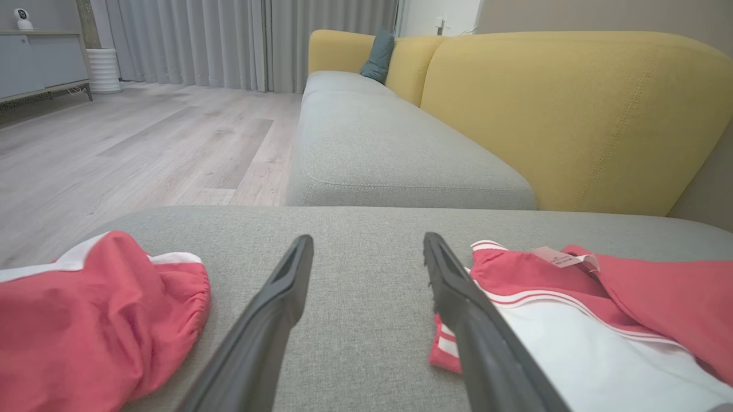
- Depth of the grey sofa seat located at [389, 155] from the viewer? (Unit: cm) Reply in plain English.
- From the lens, the grey sofa seat located at [389, 155] is about 62.9cm away.
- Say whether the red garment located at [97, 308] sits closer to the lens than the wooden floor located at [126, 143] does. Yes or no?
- Yes.
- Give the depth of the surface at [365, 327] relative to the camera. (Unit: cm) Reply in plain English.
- The camera is separated from the surface at [365, 327] by 21.2cm.
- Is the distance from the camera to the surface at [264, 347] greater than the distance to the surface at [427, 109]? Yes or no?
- No.
